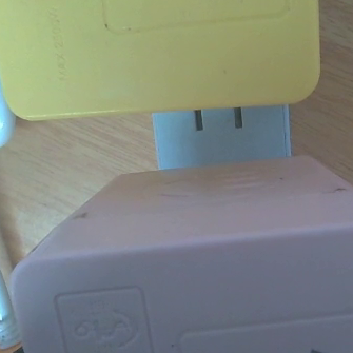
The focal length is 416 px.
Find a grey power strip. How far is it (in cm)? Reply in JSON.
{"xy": [222, 137], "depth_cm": 13.2}
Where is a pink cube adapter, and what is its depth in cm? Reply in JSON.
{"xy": [213, 288], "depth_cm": 5.9}
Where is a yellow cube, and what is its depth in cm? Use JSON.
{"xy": [151, 19], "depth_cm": 7.0}
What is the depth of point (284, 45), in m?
0.068
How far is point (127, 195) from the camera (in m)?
0.089
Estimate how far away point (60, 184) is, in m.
0.174
